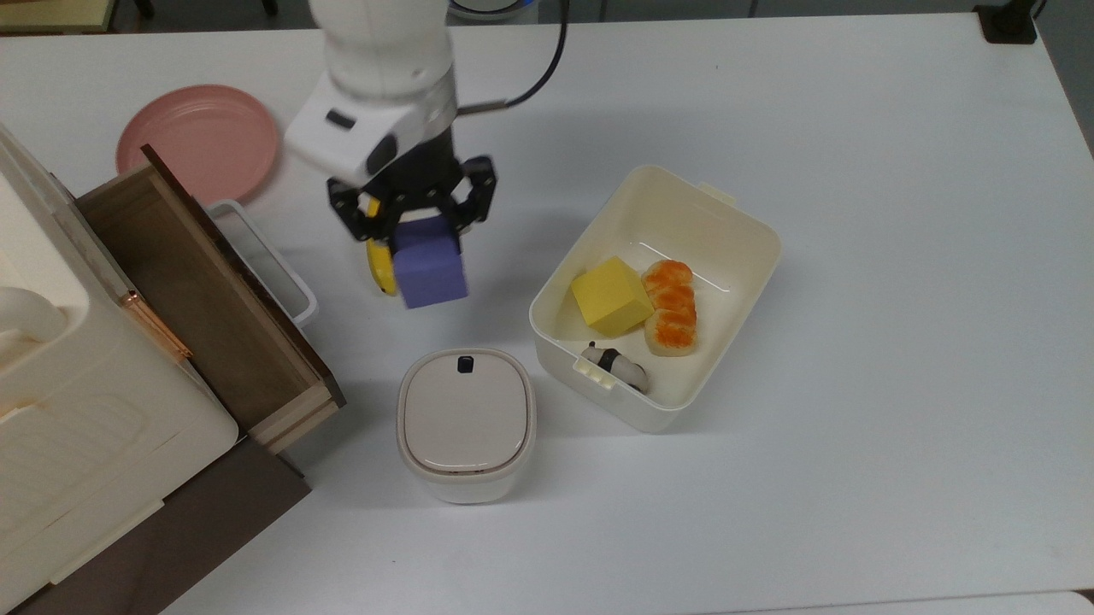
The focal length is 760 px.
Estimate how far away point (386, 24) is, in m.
0.456
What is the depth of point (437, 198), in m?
0.632
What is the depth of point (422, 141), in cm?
56.2
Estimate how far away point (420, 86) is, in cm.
50.8
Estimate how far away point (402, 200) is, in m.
0.623
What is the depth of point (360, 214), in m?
0.665
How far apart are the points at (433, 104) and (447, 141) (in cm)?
5.7
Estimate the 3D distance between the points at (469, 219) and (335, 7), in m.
0.260
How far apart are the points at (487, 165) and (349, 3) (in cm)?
21.5
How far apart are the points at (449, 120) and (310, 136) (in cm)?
9.9
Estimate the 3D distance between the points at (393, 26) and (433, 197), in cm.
18.8
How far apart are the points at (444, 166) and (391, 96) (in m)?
0.096
